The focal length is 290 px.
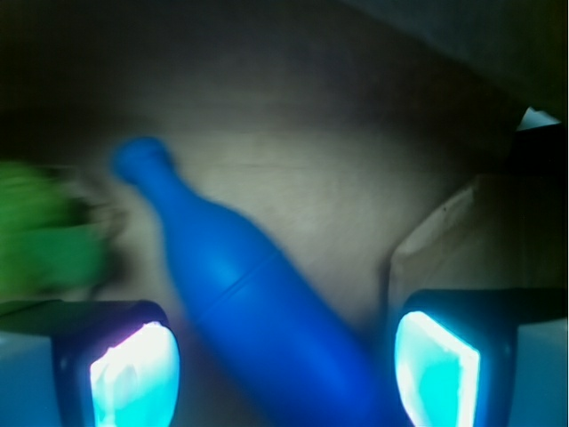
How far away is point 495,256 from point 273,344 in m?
0.084

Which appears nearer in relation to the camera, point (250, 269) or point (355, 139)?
point (250, 269)

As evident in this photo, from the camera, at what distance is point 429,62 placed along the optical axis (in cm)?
9.3

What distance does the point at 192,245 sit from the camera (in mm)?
83

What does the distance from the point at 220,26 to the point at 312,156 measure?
0.167ft

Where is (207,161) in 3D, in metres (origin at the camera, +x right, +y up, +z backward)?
(-0.023, 0.020, -0.105)

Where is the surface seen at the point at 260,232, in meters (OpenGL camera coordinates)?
(-0.003, -0.004, -0.086)

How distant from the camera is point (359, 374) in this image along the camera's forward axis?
0.243ft

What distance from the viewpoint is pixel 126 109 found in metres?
0.104

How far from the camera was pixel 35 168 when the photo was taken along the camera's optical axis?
83 mm

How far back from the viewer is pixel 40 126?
10.4 centimetres

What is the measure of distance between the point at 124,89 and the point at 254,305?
3.45 inches

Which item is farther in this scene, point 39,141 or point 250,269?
point 39,141

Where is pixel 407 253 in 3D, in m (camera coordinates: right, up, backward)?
(0.046, -0.012, -0.097)

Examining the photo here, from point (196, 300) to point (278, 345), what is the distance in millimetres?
25

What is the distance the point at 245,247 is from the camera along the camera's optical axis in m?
0.081

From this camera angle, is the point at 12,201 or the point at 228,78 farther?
the point at 228,78

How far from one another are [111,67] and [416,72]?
4.11 inches

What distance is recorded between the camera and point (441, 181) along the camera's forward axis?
105 millimetres

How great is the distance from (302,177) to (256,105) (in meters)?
0.030

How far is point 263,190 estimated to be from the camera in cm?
10.5
